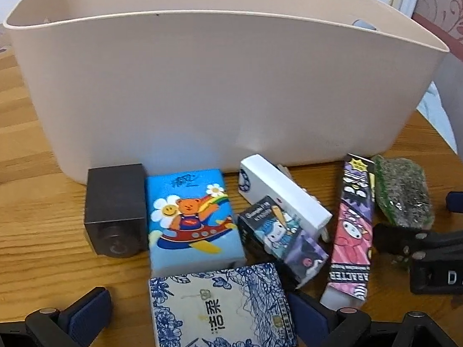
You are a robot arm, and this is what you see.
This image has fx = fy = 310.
the white box located at column 284, row 195 to the beige plastic bin located at column 221, row 90 dist - 67 millimeters
real length of the black cube located at column 116, row 212 - 51 millimeters
far object the white box located at column 284, row 195 vs the blue-and-white floral tissue pack located at column 221, row 317 - the white box
nearer the camera, the long pink cartoon box located at column 351, row 233 or the beige plastic bin located at column 221, row 90 - the beige plastic bin
depth at the bear-print tissue pack located at column 191, row 220 - 166 millimeters
